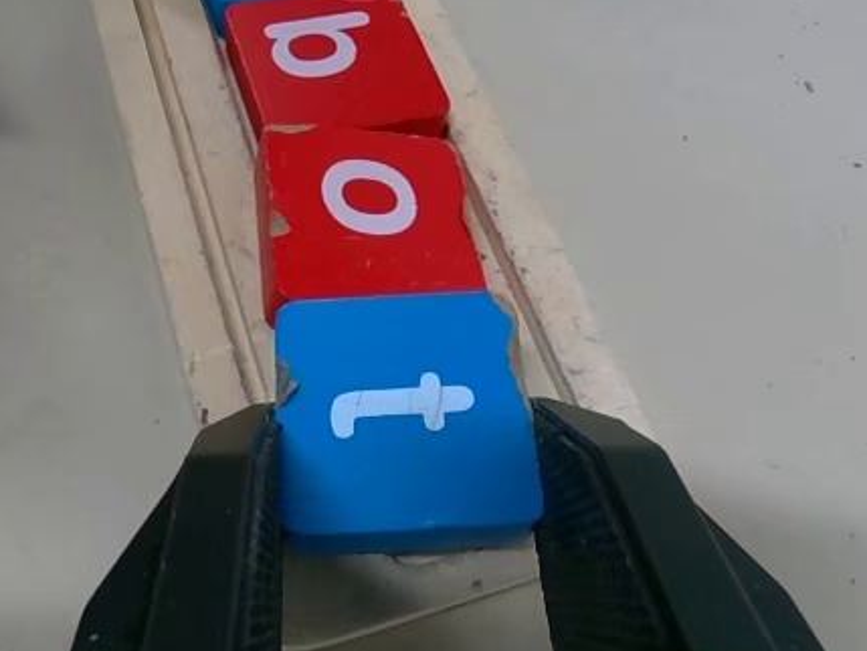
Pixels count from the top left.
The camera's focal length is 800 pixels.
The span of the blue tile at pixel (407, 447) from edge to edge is 2.8 cm.
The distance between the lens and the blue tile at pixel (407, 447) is 8.8 cm.
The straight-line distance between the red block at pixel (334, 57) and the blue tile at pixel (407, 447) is 6.8 cm.
